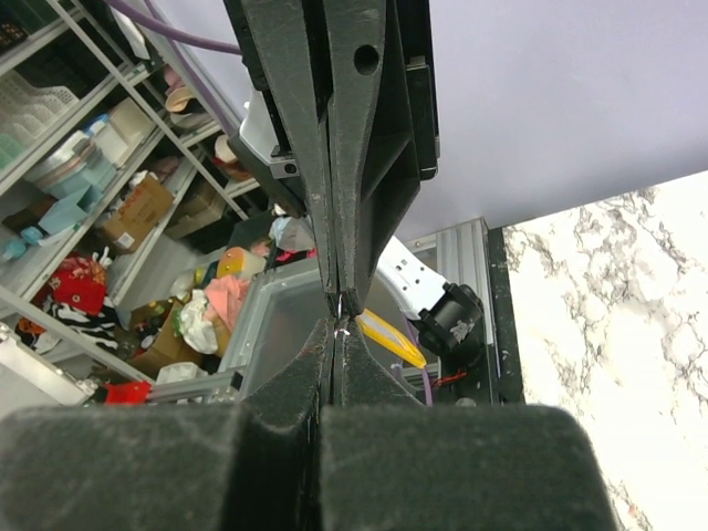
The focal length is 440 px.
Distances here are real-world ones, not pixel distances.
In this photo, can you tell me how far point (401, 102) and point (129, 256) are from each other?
2281 mm

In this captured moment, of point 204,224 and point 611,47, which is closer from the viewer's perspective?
point 611,47

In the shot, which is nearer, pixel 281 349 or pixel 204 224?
pixel 281 349

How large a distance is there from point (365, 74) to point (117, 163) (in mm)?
2449

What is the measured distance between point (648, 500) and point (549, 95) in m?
0.538

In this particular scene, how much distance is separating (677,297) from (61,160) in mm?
2272

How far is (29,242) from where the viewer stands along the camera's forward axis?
200.7 centimetres

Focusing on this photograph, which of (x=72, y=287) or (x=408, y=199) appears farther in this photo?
(x=72, y=287)

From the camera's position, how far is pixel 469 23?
583 millimetres

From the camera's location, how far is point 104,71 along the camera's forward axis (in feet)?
7.671

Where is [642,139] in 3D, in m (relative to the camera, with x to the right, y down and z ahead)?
(0.450, -0.202, 0.677)

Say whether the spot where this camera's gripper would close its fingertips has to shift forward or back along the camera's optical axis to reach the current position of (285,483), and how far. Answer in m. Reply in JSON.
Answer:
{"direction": "back", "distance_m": 0.096}

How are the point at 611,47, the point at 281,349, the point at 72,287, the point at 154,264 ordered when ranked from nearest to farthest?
the point at 611,47 → the point at 281,349 → the point at 72,287 → the point at 154,264

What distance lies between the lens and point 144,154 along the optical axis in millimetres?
2320

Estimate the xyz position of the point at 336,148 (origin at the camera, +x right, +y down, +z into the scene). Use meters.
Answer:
(-0.007, -0.039, 0.143)

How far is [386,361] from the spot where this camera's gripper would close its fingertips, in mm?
596

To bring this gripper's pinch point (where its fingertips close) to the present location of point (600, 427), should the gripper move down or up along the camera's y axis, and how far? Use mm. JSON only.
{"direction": "down", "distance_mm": 170}

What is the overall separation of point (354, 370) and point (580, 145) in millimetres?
738

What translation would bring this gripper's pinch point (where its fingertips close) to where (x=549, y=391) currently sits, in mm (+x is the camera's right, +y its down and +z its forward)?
(258, 142, 417)

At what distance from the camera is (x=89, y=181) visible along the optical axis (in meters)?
1.995

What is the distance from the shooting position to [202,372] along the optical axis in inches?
83.98

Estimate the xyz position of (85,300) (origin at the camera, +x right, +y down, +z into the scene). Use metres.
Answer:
(-1.138, 0.136, 1.805)

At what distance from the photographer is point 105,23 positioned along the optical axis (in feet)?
7.305

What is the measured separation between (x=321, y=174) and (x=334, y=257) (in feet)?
0.091

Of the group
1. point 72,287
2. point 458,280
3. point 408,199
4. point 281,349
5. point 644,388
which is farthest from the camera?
point 72,287

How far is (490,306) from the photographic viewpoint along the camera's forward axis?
2.305ft

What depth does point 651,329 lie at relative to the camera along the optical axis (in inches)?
21.76
